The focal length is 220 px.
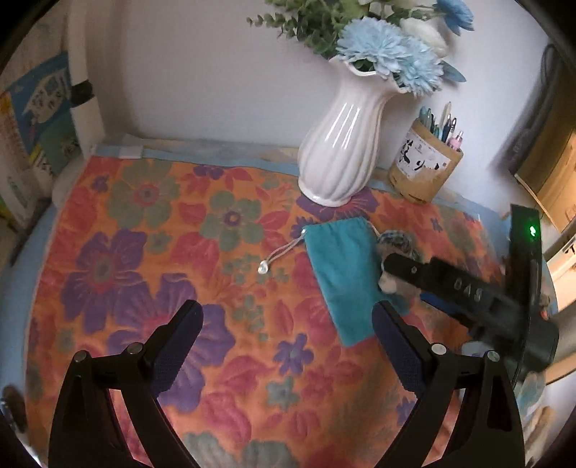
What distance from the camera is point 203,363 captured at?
0.472 ft

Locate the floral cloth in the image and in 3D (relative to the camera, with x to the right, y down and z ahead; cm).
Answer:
[143, 252], at (-13.7, 1.2, 18.3)

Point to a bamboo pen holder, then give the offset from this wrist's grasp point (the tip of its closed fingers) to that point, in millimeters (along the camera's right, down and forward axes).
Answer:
(425, 169), offset (210, -141, 141)

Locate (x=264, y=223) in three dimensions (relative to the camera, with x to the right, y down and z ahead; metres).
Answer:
(-0.022, -0.017, 0.233)

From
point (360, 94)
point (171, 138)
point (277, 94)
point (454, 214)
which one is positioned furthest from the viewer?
point (454, 214)

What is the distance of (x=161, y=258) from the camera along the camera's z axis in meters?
0.184

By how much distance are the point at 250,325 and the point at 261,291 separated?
0.033 meters

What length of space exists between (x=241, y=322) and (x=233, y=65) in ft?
0.999

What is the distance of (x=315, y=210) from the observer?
0.854 ft

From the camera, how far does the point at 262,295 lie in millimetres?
188

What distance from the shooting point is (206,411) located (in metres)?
0.122

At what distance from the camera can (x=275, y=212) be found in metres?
0.245

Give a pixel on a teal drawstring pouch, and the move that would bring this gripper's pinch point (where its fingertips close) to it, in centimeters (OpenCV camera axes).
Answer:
(338,273), offset (5.2, -0.3, 7.9)

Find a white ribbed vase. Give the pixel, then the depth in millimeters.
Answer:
(338, 151), 202 millimeters

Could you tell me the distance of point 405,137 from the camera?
11.72 inches

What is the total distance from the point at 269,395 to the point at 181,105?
371 millimetres

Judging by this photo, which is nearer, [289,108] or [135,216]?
[135,216]

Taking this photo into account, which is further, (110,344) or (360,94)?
(360,94)

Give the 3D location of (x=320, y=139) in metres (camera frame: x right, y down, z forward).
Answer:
(0.036, -0.103, 0.207)

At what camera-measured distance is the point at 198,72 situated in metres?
0.221

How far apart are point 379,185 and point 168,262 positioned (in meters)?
0.309
